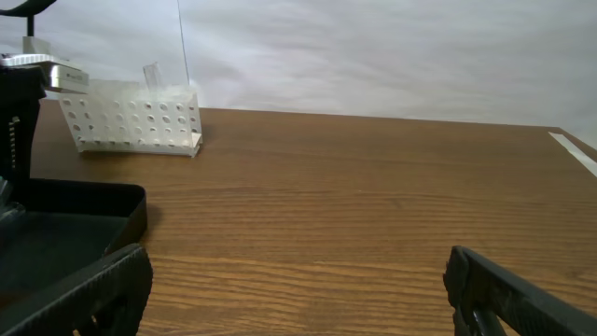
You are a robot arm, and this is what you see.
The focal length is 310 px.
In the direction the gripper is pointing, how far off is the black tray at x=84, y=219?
0.194 m
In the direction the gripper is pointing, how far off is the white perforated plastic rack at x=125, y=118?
0.341 m
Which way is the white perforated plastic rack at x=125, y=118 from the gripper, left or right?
left
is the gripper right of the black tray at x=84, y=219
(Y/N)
Y
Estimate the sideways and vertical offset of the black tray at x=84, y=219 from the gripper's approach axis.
0.241 m left, 0.134 m down
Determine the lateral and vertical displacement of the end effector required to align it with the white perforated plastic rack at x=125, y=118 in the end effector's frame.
0.253 m left, 0.066 m down
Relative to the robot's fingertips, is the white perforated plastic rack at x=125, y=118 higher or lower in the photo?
higher
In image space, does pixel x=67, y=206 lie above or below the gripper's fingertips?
above
